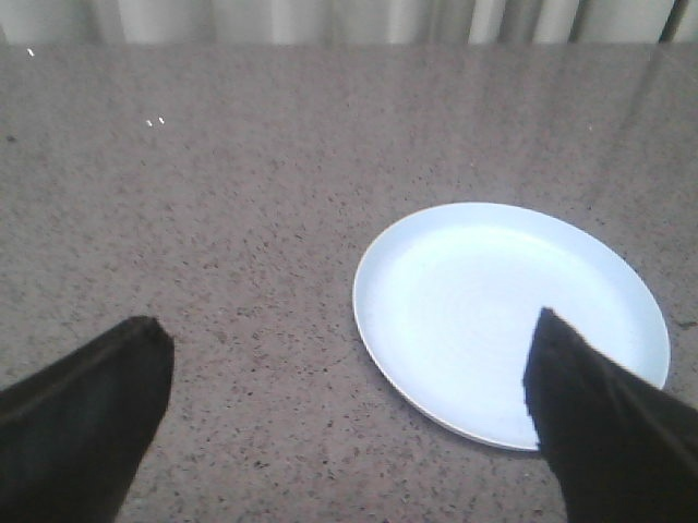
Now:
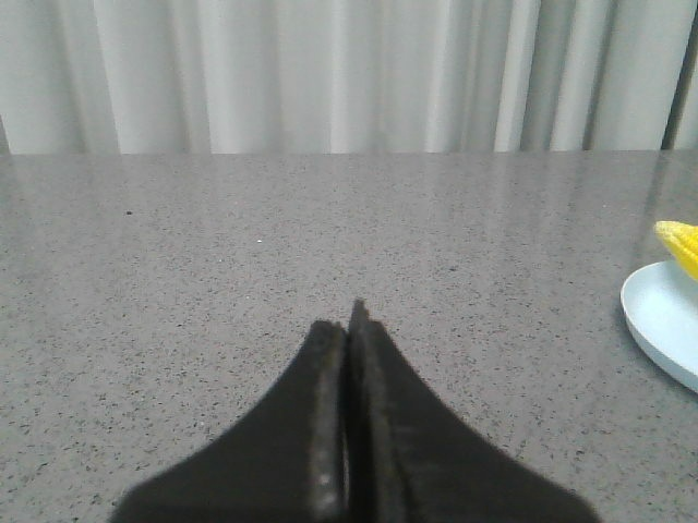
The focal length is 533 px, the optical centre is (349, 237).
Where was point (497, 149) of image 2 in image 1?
[472, 38]
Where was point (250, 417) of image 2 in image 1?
on the gripper
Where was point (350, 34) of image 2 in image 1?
out of view
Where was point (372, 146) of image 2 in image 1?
[324, 32]
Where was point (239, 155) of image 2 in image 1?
[158, 43]
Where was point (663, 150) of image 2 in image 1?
[661, 44]
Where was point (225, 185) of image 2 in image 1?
[138, 93]
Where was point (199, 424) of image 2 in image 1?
hidden
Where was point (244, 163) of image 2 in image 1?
[165, 57]
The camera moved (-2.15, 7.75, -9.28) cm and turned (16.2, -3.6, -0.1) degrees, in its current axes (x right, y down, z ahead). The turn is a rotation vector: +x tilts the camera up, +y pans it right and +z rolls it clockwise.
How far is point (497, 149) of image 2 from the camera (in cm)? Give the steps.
Same point in image 1: (472, 38)
Lens distortion: small
With the camera's turn undone = (472, 38) rotated by (-16.2, 3.6, 0.1) degrees = (500, 196)
Shift in y = 196 - 149 = 47 px
Pixels from centre = 196 - 237 = -41 px
Depth = (focal length × move down - pixels from centre × move ahead) / shift = (533 × 7.75 - (-41) × (-9.28)) / 47 = (4130.75 - 380.48) / 47 = 3750.27 / 47 = 79.8 cm
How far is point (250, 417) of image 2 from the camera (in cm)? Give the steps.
Same point in image 1: it moves with the camera, so can't triangulate
Depth by eye ≈ 7.8 cm
